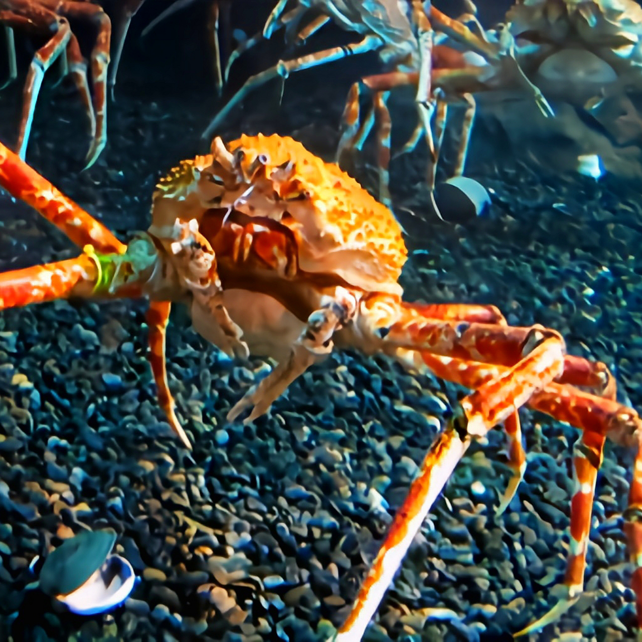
the white shell near (102, 589) range from camera:
81.8 cm
